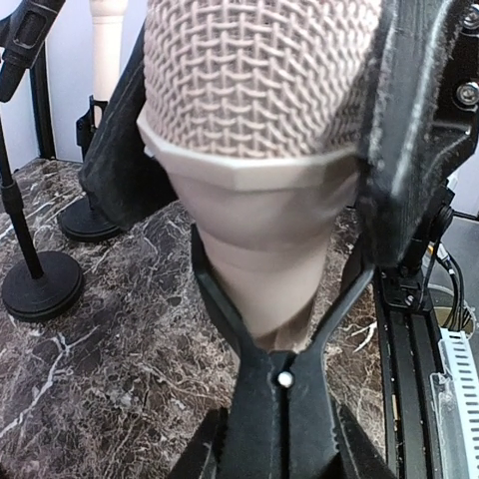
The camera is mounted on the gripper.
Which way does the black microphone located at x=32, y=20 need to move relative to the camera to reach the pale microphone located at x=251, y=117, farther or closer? closer
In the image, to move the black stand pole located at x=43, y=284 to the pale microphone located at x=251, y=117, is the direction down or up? up
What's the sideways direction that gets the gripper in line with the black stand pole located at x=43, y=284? left
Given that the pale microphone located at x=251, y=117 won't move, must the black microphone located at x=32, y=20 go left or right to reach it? right
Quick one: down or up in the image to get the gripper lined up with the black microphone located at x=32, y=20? up
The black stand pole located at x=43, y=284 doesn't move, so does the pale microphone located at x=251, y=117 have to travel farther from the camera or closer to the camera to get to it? farther
